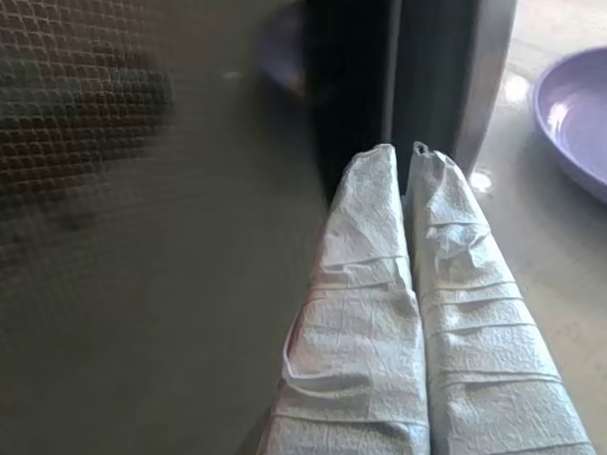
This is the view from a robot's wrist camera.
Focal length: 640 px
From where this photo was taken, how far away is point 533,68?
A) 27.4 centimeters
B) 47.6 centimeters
B)
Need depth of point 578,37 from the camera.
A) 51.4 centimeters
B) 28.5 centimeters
A)
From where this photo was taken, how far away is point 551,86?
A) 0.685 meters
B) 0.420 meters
B)
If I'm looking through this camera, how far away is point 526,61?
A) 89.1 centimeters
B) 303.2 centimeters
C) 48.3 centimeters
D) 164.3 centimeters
C)
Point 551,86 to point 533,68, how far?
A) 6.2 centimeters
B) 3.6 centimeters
A)
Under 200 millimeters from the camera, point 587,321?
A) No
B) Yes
A)
